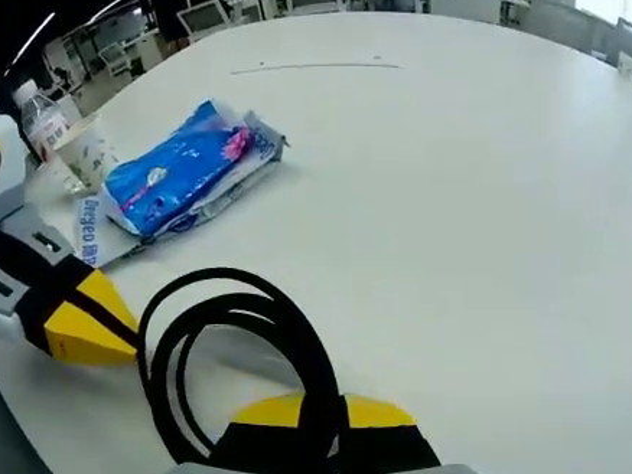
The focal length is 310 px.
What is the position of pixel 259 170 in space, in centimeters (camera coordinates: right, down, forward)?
(-4.4, -5.2, 23.1)

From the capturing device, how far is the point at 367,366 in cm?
13.8

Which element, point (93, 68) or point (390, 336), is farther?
point (93, 68)

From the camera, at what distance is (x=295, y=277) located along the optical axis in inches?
7.02

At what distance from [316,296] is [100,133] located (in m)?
0.303

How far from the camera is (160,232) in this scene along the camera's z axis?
208 mm

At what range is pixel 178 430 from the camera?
0.380 ft

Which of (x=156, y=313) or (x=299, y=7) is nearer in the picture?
(x=156, y=313)

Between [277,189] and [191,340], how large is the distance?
0.130 metres

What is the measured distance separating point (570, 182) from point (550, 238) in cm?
8.6

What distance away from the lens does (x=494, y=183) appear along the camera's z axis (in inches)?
8.07

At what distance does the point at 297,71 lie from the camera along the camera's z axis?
41.3 centimetres

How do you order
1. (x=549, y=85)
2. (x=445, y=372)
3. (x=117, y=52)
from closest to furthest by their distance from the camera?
1. (x=445, y=372)
2. (x=549, y=85)
3. (x=117, y=52)

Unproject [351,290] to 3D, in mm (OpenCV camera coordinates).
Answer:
(20, 30, 167)

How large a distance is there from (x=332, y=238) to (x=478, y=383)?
0.122 meters

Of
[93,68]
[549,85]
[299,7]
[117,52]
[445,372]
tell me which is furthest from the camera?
[93,68]

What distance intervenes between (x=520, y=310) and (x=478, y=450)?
8.1 centimetres

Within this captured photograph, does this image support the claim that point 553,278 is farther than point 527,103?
No

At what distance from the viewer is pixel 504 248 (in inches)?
6.60

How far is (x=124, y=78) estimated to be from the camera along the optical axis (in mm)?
3496

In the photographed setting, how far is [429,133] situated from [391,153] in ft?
0.168

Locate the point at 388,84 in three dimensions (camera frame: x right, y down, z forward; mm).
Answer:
(89, -192, 339)

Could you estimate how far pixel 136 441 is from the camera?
0.121 m
